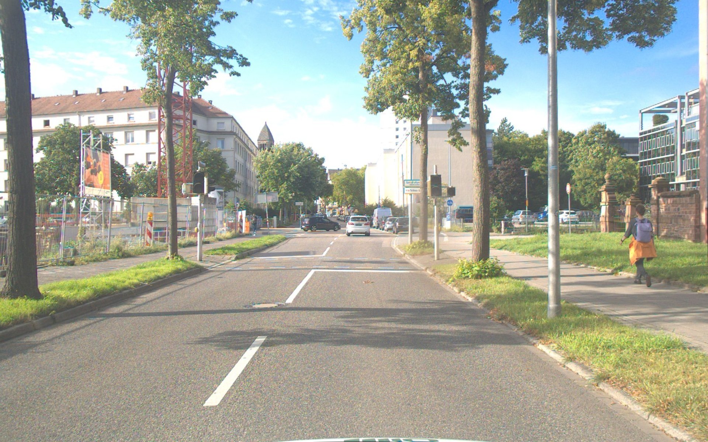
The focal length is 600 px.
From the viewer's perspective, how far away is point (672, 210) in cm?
2812

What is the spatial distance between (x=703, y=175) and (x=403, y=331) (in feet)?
74.7

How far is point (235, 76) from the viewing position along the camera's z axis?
49.5 ft

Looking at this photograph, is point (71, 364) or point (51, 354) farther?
point (51, 354)

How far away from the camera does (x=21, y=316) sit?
876cm

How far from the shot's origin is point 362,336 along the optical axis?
803 cm

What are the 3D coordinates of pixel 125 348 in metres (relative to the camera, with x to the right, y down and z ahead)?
(-2.97, 1.58, 7.54)

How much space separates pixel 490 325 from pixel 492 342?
51.1 inches

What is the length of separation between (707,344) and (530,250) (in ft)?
50.8

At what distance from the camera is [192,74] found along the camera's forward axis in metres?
15.7

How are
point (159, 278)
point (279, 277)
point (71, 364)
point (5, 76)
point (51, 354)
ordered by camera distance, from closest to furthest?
point (71, 364)
point (51, 354)
point (5, 76)
point (159, 278)
point (279, 277)

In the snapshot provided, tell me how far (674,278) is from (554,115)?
5.73 metres

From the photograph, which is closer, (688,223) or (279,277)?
(279,277)

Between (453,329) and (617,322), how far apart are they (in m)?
2.26

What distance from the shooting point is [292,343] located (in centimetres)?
749

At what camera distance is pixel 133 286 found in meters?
13.1

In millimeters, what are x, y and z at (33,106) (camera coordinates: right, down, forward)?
(-5423, -1756, 9876)

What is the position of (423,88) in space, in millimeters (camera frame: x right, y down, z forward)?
(2713, -5210, 25195)

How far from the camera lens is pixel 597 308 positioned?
9681 mm

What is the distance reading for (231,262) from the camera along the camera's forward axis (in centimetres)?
2345

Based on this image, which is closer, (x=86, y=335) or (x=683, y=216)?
(x=86, y=335)

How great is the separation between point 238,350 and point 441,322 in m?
3.45

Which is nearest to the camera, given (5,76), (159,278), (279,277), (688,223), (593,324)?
(593,324)
